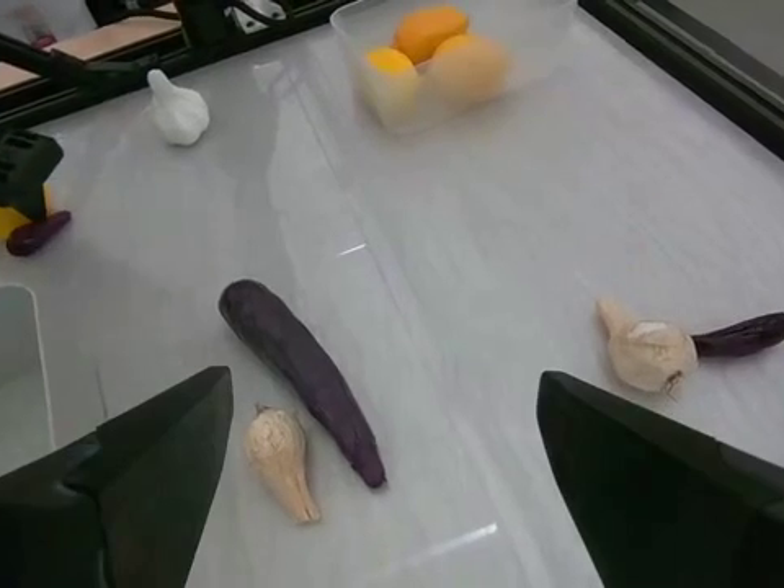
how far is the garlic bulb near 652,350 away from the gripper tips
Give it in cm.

23.6 cm

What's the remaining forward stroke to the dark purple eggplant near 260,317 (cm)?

21.8 cm

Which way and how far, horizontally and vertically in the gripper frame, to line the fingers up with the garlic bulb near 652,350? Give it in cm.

right by 15.8 cm, then down by 7.1 cm

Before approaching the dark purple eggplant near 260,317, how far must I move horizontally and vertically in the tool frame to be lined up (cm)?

left by 6.2 cm, then down by 7.5 cm

